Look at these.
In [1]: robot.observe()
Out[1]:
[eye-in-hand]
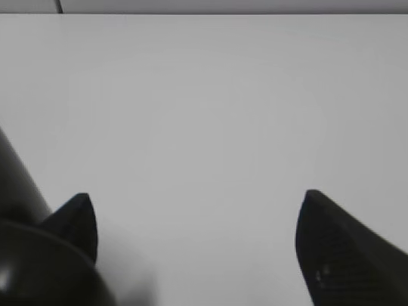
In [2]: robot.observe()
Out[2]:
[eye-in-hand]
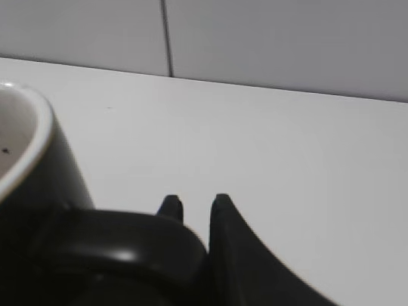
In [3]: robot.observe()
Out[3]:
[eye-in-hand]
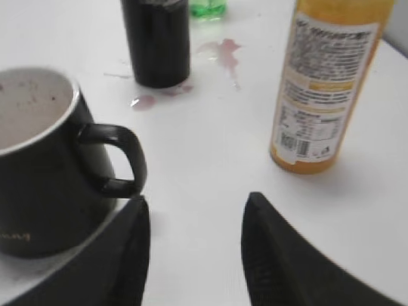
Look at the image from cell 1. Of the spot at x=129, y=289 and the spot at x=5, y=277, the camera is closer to the spot at x=5, y=277.
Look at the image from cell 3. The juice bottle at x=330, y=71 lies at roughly twenty-one centimetres from the camera.
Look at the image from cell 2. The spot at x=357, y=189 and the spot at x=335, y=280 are eight centimetres apart.
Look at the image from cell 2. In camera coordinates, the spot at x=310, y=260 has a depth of twenty-one centimetres.
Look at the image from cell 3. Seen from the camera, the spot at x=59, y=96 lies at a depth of twenty-three centimetres.
